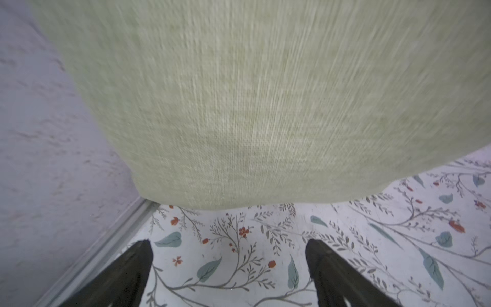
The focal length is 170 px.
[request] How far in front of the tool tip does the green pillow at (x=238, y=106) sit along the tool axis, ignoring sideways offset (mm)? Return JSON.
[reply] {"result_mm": 36}
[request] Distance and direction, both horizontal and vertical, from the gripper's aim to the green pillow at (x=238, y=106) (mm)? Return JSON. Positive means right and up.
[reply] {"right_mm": 2, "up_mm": 66}
